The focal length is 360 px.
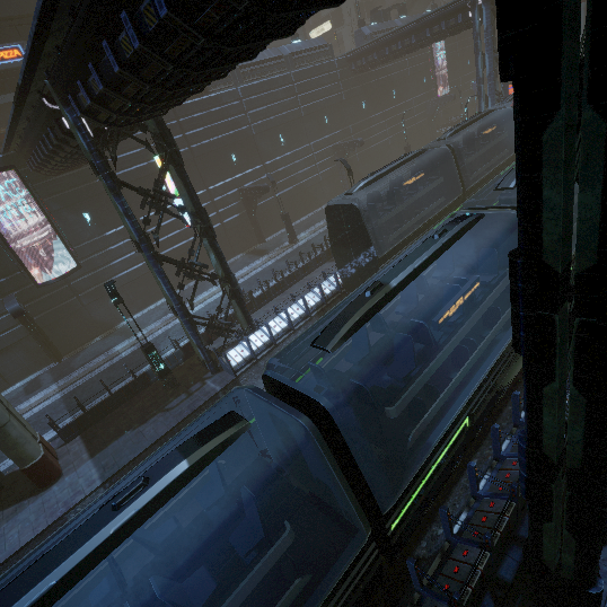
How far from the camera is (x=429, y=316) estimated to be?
978cm

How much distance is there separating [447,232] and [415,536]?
7554 mm

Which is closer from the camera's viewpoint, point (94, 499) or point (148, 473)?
point (148, 473)

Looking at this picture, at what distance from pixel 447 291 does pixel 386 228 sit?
1100 cm

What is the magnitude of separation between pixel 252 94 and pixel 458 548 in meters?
32.6

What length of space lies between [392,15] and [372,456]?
92351 mm

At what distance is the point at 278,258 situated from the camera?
89.5 feet

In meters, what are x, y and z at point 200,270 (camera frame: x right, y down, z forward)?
(-4.30, -1.39, 15.02)

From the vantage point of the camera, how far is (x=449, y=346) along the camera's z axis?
789cm

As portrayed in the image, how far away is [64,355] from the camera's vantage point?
23853 millimetres

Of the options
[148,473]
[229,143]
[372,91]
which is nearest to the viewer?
[148,473]

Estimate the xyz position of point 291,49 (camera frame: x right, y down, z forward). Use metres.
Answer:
(-1.06, -22.72, 32.67)

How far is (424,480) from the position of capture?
24.8 feet

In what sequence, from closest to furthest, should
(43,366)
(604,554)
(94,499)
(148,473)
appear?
(148,473) < (604,554) < (94,499) < (43,366)

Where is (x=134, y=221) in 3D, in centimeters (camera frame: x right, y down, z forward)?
(-609, -295, 1301)

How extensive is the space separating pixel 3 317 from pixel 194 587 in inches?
922

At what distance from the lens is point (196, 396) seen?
50.0 feet

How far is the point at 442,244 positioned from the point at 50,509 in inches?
596

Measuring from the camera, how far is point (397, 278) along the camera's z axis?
779 centimetres

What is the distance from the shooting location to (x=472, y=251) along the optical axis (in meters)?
11.3

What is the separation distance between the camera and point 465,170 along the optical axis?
80.3ft

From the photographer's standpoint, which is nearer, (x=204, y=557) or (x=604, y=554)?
(x=204, y=557)
